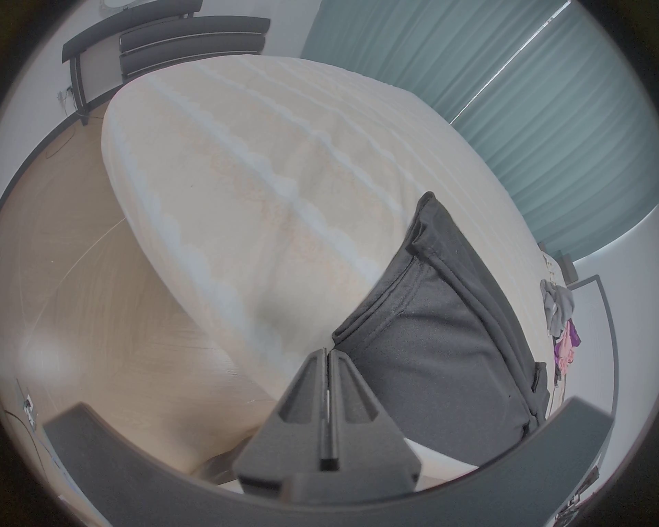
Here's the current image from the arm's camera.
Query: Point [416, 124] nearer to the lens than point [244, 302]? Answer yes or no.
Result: No.
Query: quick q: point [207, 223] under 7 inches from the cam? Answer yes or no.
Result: Yes.
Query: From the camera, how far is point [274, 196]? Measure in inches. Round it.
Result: 4
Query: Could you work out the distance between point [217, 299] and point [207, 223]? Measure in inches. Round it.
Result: 2
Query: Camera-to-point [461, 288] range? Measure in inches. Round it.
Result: 6
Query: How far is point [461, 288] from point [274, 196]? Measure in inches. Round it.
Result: 7
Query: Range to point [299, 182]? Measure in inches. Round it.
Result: 5
